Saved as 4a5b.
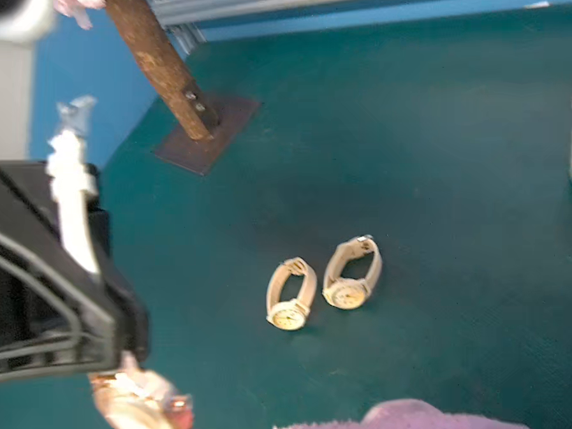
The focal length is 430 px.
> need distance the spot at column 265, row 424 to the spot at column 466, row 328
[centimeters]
18.6
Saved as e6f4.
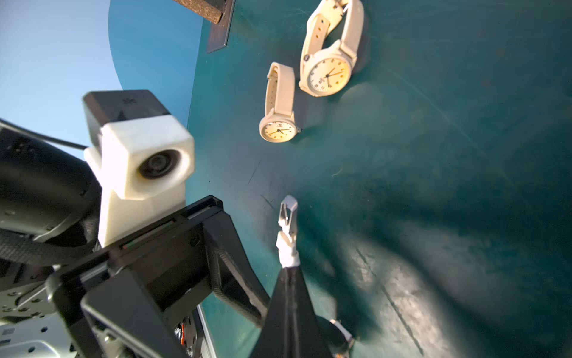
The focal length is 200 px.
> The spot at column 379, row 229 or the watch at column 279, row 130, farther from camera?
watch at column 279, row 130
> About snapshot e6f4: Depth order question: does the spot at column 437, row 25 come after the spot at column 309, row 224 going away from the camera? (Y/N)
N
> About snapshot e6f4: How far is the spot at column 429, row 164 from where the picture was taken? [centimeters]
10.3
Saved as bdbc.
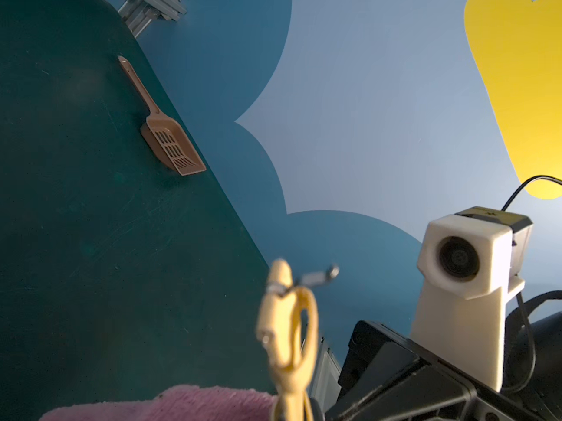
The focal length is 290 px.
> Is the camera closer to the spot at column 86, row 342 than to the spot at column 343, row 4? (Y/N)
Y
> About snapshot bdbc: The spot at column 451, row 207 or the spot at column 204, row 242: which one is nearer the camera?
spot at column 204, row 242
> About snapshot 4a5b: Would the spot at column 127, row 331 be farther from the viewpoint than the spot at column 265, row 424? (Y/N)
N
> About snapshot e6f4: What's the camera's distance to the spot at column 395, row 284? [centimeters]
10.7
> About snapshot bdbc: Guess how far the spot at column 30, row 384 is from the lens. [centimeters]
22.0
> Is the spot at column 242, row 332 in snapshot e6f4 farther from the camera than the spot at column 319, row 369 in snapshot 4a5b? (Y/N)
N
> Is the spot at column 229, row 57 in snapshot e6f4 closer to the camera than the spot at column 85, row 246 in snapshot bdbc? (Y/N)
N
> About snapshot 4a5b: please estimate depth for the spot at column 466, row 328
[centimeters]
34.4
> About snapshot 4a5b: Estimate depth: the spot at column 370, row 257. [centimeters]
42.3
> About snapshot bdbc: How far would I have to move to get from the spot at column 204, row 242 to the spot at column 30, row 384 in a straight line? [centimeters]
27.5
